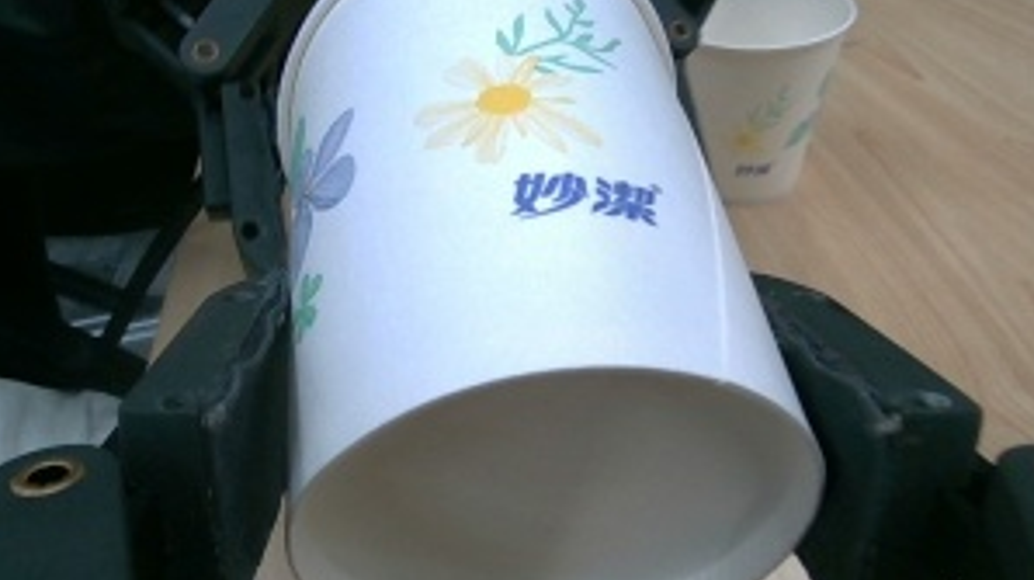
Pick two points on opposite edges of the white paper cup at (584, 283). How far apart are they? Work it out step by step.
Actual span ≈ 4.7 cm
Endpoints: (297, 291), (747, 280)
Apparent span = √((747 − 297)² + (291 − 280)²) = 450 px
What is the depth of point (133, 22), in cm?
16.1
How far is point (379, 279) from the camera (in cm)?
7.2
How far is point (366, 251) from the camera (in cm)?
7.6
